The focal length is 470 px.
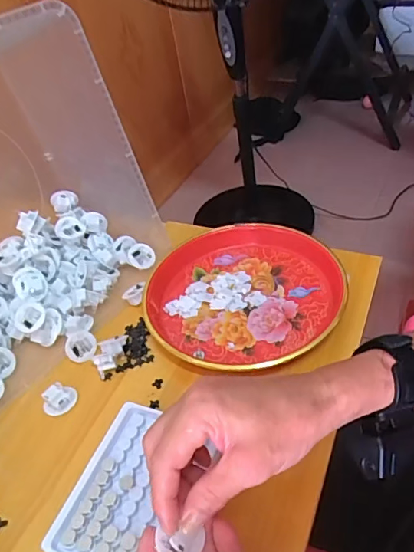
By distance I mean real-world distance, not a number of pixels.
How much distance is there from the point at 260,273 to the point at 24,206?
29.1 cm

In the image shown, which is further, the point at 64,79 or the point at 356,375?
the point at 64,79

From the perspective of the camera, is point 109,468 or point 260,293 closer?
point 109,468

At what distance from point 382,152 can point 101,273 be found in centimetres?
130.2

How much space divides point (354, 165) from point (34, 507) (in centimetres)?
141.4

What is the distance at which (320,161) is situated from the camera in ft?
5.087

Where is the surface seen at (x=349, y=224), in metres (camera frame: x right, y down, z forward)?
(0.426, -0.152, 1.359)

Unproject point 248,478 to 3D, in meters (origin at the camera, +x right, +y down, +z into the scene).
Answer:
(0.026, 0.126, 0.283)

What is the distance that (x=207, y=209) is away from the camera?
4.643ft

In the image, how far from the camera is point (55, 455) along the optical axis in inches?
16.92

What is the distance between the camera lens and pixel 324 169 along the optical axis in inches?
59.64

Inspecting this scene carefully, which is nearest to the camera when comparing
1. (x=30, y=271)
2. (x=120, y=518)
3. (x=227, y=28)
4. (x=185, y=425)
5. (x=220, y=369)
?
(x=185, y=425)

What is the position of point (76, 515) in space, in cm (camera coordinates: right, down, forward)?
(-9.9, 18.4, 35.9)

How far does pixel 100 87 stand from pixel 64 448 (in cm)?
33.9

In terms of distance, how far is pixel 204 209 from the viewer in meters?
1.414

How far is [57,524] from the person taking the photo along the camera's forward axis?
1.172 feet

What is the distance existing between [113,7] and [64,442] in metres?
0.969

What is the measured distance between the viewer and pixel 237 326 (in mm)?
502

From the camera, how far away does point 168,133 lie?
5.156ft

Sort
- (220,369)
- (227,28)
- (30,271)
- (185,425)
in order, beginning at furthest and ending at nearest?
(227,28), (30,271), (220,369), (185,425)

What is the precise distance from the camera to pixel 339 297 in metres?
0.508

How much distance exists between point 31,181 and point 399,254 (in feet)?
3.082

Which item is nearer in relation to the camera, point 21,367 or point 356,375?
point 356,375
